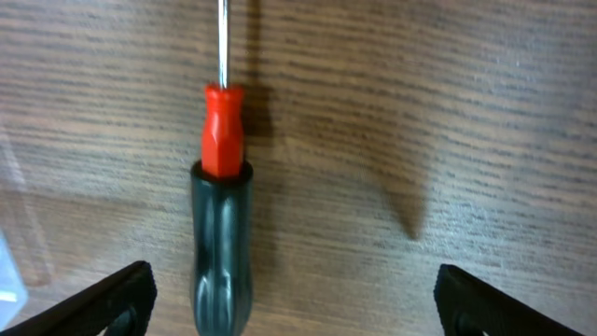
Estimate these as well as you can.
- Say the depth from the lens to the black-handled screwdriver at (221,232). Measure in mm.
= 90
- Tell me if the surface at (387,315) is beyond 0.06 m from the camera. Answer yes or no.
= yes
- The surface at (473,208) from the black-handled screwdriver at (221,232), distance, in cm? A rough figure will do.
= 8
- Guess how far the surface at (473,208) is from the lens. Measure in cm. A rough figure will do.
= 10
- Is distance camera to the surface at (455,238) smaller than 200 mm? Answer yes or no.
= yes
